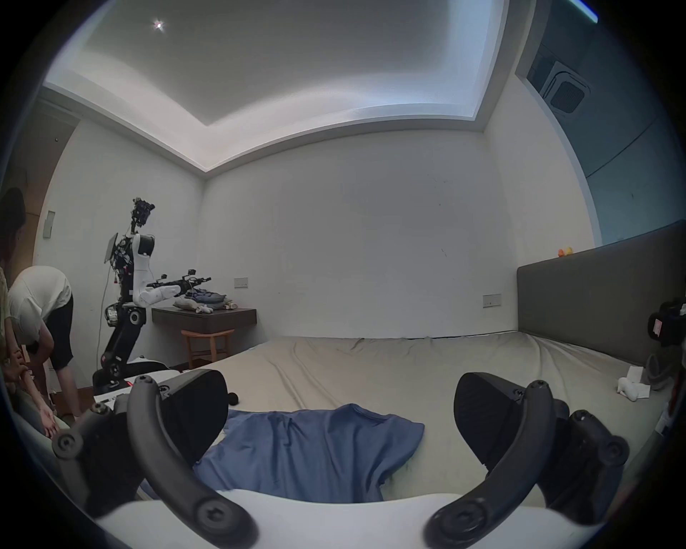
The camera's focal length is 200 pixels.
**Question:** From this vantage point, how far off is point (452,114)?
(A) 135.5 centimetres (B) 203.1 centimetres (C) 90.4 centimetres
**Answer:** A

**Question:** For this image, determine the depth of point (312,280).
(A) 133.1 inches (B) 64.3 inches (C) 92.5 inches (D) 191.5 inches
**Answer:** B

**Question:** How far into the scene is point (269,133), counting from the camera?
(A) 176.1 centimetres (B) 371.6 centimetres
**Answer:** A

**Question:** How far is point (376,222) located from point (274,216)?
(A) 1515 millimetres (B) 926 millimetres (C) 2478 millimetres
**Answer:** B

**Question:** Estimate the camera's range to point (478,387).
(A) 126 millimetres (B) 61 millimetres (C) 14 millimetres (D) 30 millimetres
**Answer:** B

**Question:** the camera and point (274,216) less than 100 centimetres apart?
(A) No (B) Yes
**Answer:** A

